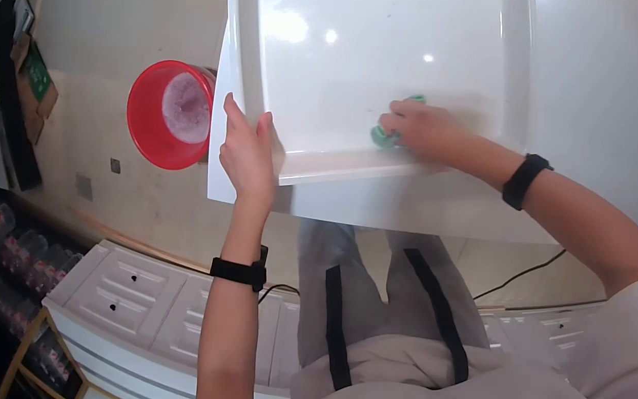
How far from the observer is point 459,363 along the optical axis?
364 millimetres

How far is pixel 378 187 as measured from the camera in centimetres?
47.2

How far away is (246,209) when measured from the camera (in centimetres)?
37.0

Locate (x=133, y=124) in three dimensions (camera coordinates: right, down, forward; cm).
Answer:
(-62.4, -22.0, 89.3)

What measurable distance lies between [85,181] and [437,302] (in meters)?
1.662

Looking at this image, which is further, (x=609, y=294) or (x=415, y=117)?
(x=415, y=117)

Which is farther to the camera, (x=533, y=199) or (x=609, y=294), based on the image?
(x=533, y=199)

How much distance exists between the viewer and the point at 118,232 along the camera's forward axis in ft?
4.394

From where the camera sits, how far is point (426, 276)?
0.529m

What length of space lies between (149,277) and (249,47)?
50.44 inches

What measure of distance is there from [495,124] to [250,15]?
392 mm

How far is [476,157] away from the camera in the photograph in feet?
1.021

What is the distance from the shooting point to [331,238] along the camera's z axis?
0.819 meters

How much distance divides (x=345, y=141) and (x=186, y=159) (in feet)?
2.320

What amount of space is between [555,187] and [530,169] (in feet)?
0.128

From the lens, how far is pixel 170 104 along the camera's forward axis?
104.7 cm

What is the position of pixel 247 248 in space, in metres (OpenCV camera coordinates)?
(-0.083, 0.057, 0.355)

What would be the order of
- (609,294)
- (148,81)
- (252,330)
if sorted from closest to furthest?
(609,294), (252,330), (148,81)

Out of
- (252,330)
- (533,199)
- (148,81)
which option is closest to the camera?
(533,199)

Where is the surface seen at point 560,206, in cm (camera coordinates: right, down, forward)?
(21.3, 1.4, 22.2)

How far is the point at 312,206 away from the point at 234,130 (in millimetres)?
174

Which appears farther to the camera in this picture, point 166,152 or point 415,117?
point 166,152

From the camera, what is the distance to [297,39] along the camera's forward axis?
1.278ft
